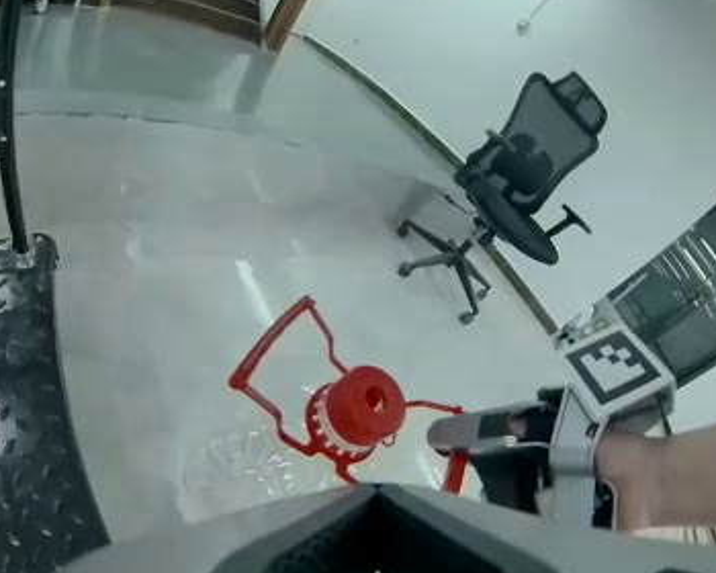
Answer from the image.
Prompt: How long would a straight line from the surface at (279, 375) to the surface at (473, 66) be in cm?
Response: About 290 centimeters.

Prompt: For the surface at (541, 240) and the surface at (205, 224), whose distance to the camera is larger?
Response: Looks like the surface at (541, 240).

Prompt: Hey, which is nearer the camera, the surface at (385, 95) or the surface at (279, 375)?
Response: Looks like the surface at (279, 375).

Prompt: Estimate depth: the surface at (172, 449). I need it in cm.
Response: Roughly 55 centimeters.

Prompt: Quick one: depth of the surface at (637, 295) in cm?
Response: 338 centimeters from the camera.

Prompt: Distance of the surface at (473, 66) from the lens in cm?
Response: Looks like 234 centimeters.

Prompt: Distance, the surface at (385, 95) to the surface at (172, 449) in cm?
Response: Close to 342 centimeters.

